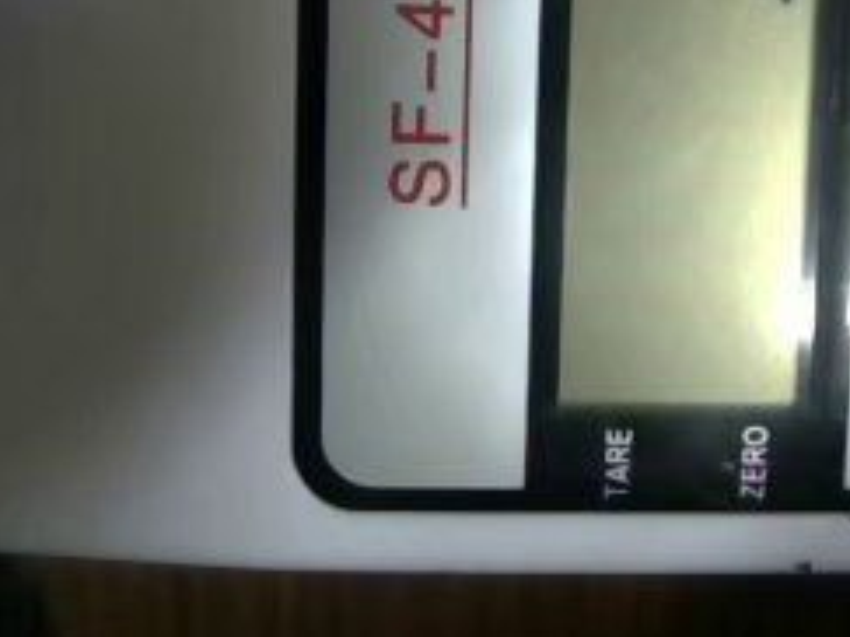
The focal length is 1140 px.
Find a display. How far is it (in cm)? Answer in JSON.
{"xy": [687, 306], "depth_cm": 8.8}
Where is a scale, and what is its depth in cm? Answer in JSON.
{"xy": [459, 201], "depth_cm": 8.6}
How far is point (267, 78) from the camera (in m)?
0.085
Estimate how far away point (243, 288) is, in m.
0.086
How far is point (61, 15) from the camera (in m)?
0.083
